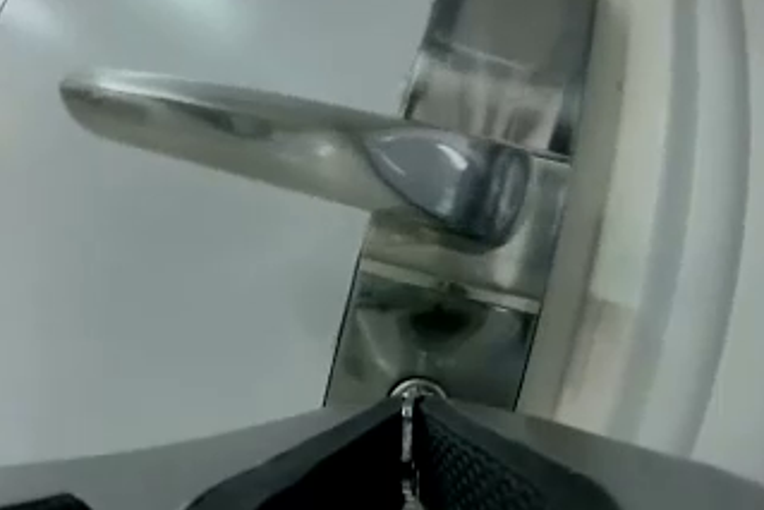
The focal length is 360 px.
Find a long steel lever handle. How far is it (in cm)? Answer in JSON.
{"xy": [453, 185], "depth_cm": 6.9}
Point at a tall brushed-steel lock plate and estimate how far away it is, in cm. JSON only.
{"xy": [439, 307], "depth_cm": 11.9}
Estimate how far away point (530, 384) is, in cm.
11.8
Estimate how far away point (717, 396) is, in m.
0.082
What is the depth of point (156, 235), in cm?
14.4
